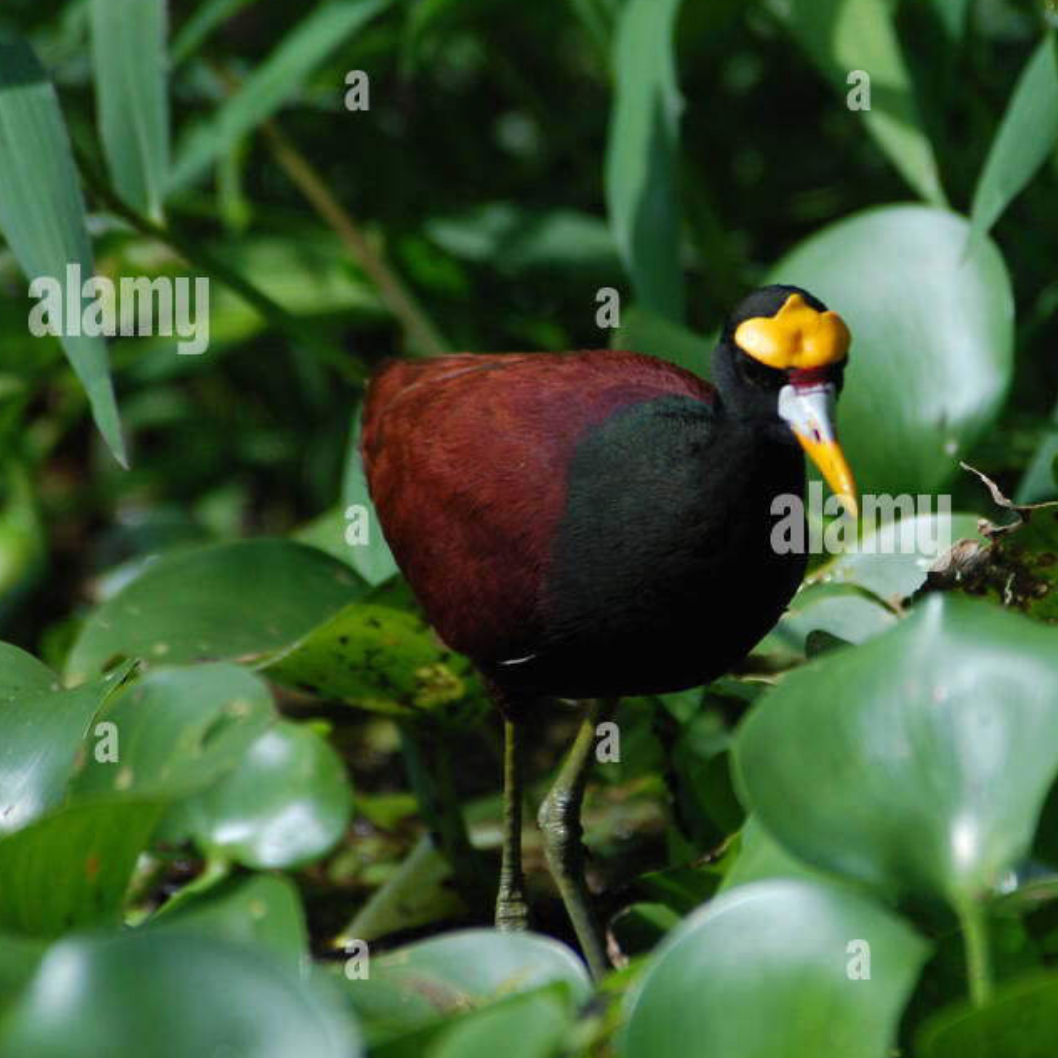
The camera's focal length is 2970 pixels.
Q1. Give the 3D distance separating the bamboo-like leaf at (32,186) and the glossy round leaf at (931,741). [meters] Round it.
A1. Approx. 0.31 m.

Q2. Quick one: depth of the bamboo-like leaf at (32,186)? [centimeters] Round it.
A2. Approx. 74 cm.

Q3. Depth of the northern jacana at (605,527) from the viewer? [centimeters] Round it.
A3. Approx. 68 cm.

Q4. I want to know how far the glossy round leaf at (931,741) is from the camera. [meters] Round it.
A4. Approx. 0.57 m.

